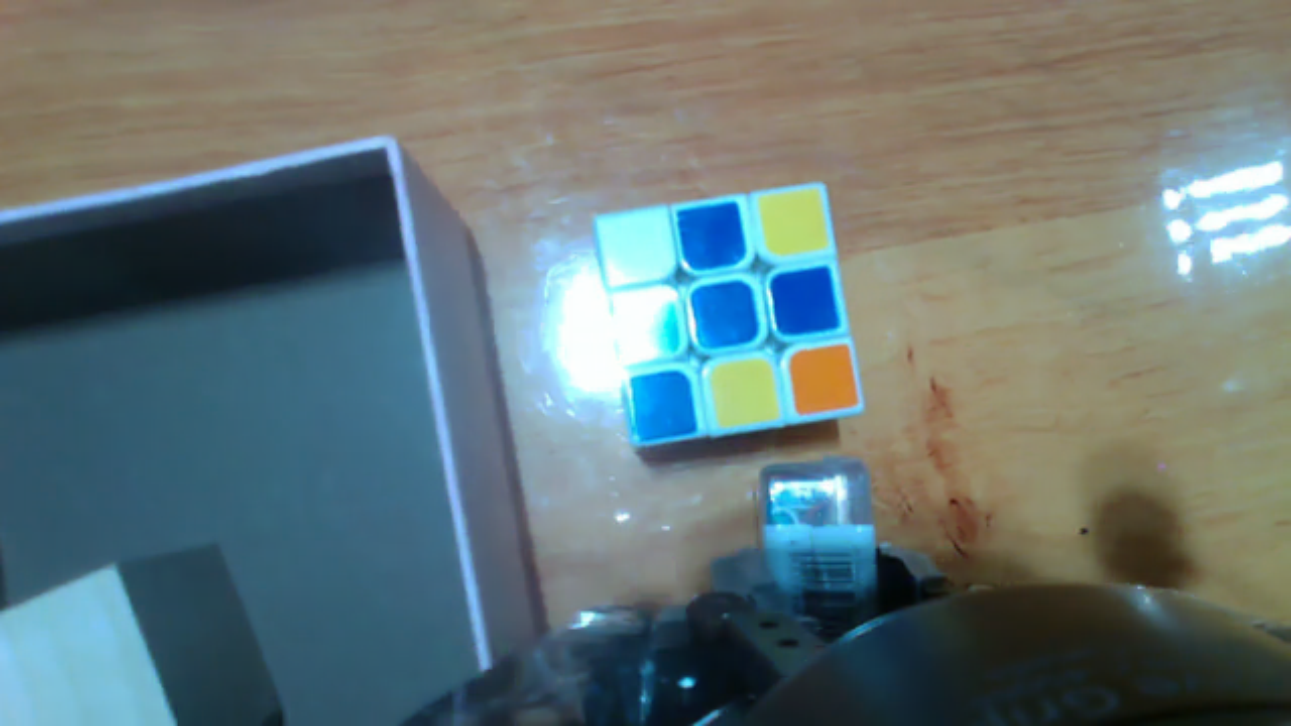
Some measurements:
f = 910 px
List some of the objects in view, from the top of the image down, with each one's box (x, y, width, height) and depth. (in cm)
open gray box: [0, 139, 543, 587]; 26.3 cm
rubik's cube: [595, 184, 268, 262]; 21.0 cm

